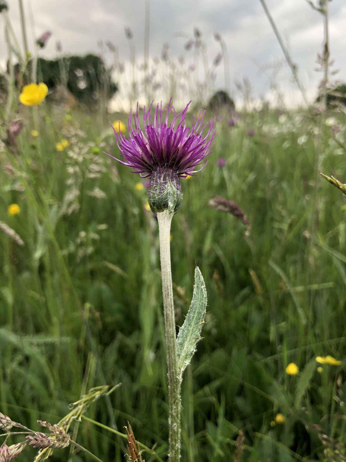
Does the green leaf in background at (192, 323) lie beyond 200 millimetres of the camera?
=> no
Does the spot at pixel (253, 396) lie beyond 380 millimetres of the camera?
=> no
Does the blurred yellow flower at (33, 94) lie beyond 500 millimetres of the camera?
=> no
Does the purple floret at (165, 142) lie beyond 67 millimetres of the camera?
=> yes
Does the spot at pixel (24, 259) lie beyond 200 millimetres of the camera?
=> yes
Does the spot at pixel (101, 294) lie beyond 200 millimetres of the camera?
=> yes
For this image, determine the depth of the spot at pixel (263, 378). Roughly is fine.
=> 249 millimetres
